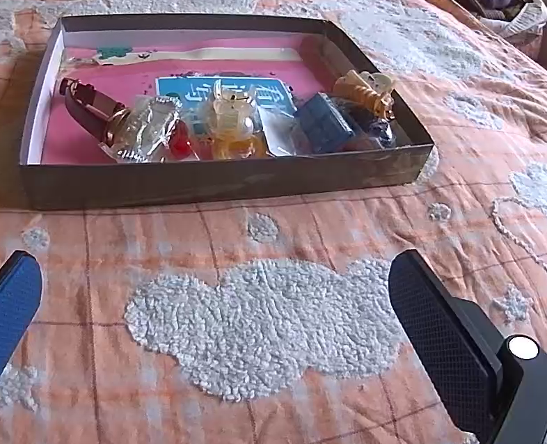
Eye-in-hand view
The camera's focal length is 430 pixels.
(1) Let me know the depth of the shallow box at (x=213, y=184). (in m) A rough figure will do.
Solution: 0.28 meters
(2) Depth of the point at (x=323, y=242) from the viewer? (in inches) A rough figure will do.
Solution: 11 inches
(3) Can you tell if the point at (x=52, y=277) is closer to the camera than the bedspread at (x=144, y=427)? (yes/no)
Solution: no
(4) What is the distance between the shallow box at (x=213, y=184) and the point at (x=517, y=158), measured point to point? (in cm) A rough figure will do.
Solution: 32 centimeters
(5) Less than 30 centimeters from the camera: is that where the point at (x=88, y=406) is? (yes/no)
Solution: yes
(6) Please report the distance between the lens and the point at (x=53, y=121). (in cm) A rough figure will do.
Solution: 31 centimeters
